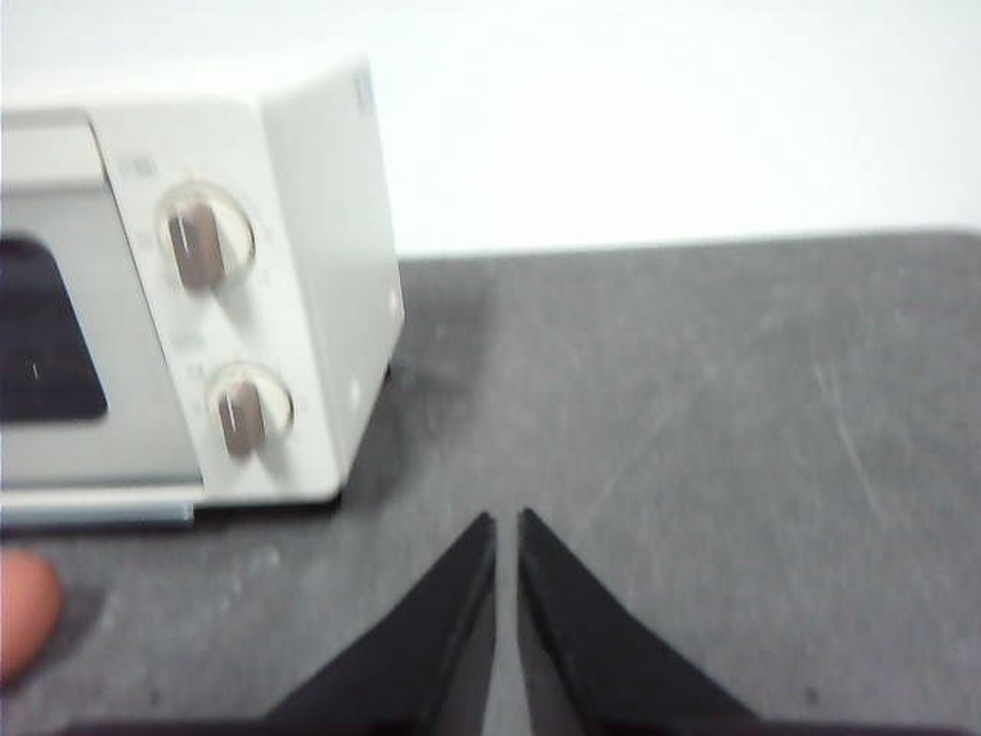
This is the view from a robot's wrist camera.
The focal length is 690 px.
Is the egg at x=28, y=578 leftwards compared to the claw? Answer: yes
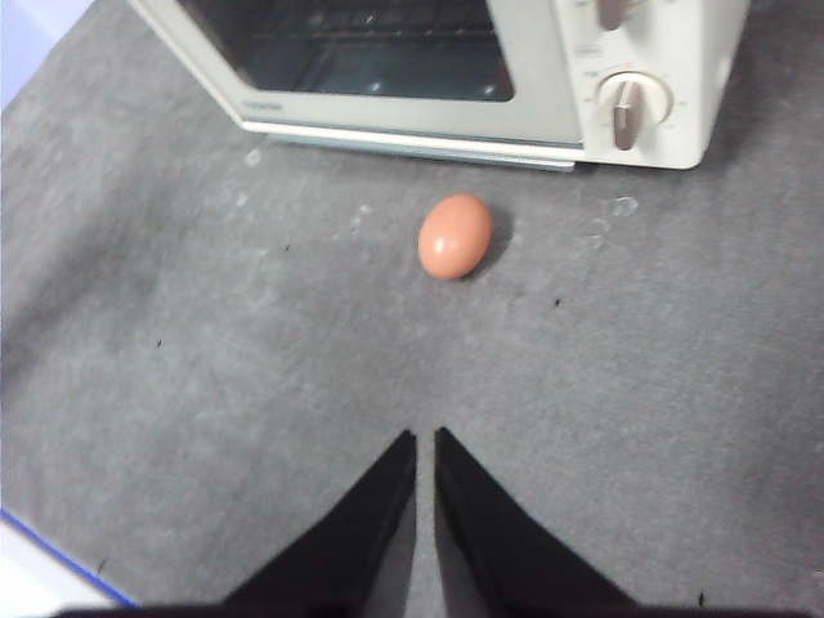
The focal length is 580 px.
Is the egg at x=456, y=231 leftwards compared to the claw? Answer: no
